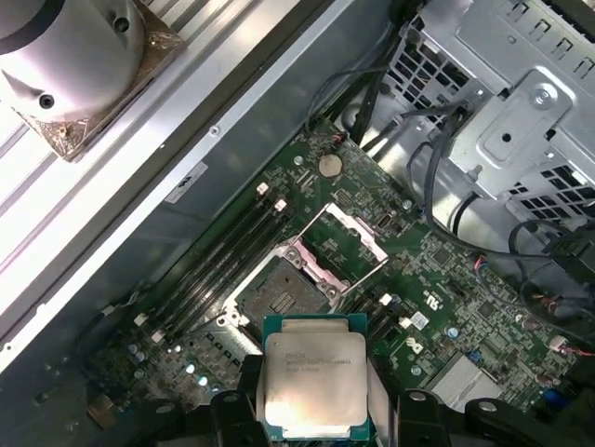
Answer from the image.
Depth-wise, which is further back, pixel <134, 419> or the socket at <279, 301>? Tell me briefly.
That would be the socket at <279, 301>.
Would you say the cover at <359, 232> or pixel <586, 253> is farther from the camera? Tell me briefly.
It's the cover at <359, 232>.
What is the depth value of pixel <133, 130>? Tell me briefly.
Approximately 0.354 m.
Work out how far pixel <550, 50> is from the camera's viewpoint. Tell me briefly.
About 0.238 m.
